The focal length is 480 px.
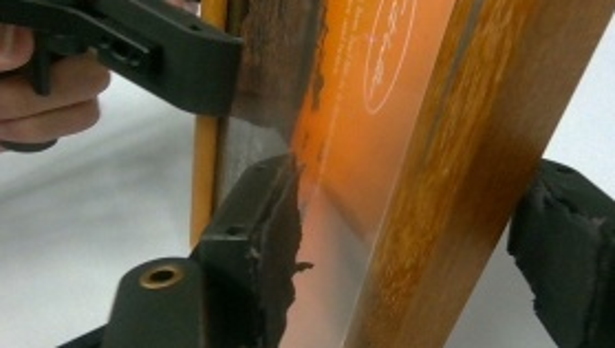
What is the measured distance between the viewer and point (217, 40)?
0.375 ft

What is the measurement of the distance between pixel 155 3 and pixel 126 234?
0.524 ft

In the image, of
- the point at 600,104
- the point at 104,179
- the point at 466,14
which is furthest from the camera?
the point at 104,179

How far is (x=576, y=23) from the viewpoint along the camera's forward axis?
59 mm

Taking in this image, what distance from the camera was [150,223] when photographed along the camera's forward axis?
257 millimetres

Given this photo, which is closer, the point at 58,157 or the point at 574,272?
the point at 574,272

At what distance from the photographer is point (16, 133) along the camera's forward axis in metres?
0.218

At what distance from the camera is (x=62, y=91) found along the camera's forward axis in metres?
0.209

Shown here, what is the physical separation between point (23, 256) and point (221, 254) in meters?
0.235

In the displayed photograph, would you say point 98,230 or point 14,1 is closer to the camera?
point 14,1

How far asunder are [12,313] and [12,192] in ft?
0.304

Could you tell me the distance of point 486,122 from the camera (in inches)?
2.40

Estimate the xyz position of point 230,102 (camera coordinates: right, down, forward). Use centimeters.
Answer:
(-2.1, -2.0, 13.5)

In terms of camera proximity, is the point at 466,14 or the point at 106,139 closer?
the point at 466,14

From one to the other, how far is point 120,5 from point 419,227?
0.103 meters

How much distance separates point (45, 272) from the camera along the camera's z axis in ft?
0.830

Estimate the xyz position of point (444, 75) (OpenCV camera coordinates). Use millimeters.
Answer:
(19, -13, 63)

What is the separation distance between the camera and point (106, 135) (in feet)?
1.055

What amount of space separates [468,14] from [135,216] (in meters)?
0.236

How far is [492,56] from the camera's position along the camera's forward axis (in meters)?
0.058

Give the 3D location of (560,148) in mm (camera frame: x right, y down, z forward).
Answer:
(123, -12, 220)

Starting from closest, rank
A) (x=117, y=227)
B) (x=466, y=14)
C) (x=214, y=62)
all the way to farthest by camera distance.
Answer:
1. (x=466, y=14)
2. (x=214, y=62)
3. (x=117, y=227)
